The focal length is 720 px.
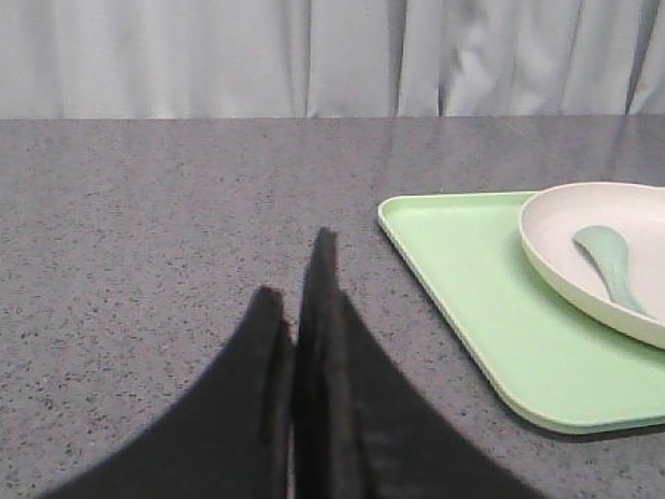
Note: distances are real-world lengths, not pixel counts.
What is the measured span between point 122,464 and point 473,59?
0.82 metres

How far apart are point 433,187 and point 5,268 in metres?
0.37

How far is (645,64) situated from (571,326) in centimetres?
56.6

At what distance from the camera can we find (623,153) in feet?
2.58

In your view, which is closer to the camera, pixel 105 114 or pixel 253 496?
pixel 253 496

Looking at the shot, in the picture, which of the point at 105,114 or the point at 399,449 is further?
the point at 105,114

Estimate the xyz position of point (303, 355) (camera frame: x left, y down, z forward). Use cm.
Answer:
(0.5, 1.6, 11.4)

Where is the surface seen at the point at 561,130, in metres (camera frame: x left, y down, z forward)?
(-0.266, -0.139, 0.841)

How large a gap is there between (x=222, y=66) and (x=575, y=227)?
0.40 metres

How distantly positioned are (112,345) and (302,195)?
24.6cm

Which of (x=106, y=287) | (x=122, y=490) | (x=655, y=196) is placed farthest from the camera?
(x=655, y=196)

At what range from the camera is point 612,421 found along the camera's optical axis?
1.262 ft

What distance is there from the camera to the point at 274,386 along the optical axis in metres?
0.10

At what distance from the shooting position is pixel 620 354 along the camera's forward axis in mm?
455

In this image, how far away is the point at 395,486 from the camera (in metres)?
0.07

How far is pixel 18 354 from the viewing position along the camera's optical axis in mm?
404

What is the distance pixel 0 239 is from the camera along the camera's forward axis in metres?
0.51

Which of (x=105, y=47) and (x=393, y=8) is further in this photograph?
(x=393, y=8)

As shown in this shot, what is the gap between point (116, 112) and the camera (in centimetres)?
74.7

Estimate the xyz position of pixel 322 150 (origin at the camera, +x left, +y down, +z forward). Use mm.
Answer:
(10, -99, 718)

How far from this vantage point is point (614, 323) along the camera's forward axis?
45.3 centimetres

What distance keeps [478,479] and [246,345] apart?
40 mm

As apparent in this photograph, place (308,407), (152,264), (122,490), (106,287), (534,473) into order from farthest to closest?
(152,264), (106,287), (534,473), (308,407), (122,490)
